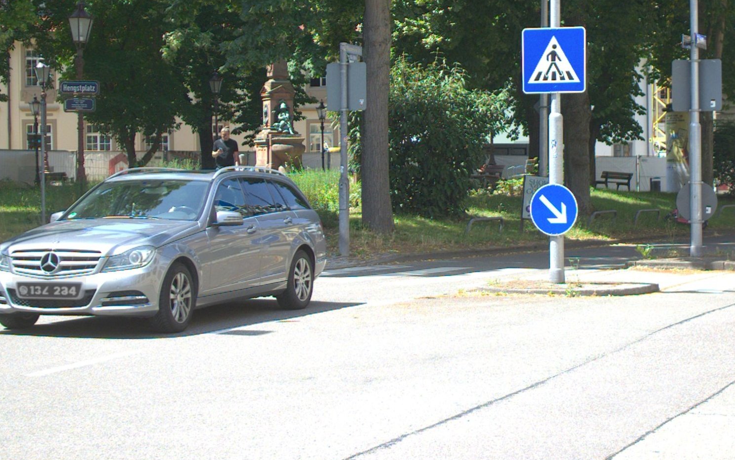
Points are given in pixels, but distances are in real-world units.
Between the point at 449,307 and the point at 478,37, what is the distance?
22.5 meters

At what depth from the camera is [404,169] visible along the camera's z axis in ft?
96.0

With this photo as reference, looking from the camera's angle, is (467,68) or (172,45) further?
(172,45)

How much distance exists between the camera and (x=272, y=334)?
47.1ft

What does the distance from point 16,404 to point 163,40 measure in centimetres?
4908

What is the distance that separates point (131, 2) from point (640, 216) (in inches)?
925

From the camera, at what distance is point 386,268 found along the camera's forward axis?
24460mm

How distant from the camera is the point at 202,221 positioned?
15549 mm

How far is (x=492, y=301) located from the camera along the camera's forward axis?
702 inches

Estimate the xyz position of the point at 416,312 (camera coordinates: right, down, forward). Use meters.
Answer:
(0.48, 0.79, 16.46)

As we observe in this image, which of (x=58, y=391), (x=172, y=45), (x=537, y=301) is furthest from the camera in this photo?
(x=172, y=45)

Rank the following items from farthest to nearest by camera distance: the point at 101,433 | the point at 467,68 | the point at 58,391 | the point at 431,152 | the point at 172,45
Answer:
the point at 172,45 > the point at 467,68 > the point at 431,152 > the point at 58,391 > the point at 101,433

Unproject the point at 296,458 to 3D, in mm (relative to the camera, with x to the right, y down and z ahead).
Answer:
(-365, 1162, 8713)

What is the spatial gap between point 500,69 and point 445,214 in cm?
681

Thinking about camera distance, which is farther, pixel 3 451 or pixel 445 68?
pixel 445 68

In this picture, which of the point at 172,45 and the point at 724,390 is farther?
the point at 172,45

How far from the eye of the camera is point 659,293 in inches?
765

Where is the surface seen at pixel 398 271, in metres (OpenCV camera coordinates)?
(0.43, 0.56, 23.62)

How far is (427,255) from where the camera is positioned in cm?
2712

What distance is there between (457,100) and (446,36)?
2.84 m

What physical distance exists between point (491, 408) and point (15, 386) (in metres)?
3.22

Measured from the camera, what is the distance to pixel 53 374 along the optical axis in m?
11.8

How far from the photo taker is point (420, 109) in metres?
34.2
